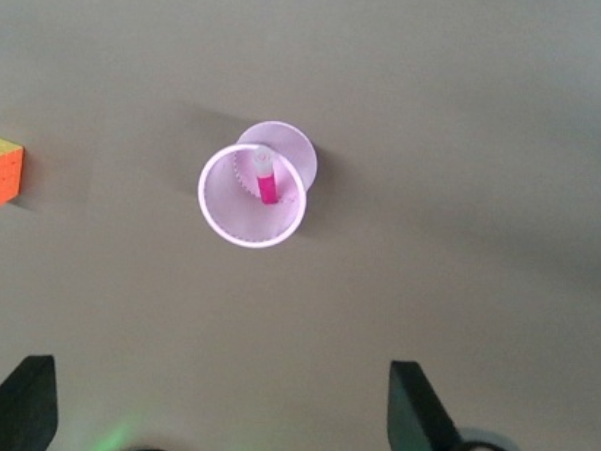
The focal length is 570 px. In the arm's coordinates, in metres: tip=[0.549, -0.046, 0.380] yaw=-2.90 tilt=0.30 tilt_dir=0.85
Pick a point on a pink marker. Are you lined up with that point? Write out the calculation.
Pink marker: at (266, 186)
Spot straight below the gripper: (349, 141)
Gap right in the picture ≈ -0.067 m
Gap up in the picture ≈ -0.031 m
Picture right, in the arm's axes = (cos(yaw), sin(yaw)) = (cos(-2.90), sin(-2.90)) = (-0.971, -0.239)
Picture up, in the arm's axes = (-sin(yaw), cos(yaw)) = (0.239, -0.971)
Move = gap right · picture right + gap up · picture up = -0.067 · (-0.971, -0.239) + (-0.031) · (0.239, -0.971) = (0.058, 0.046) m
Target = tip + move = (0.549, -0.046) + (0.058, 0.046) = (0.607, 0.000) m
Length of the move = √(0.058² + 0.046²) = 0.074 m
Lined up (within 0.02 m)? 0.074 ≥ 0.02, so no
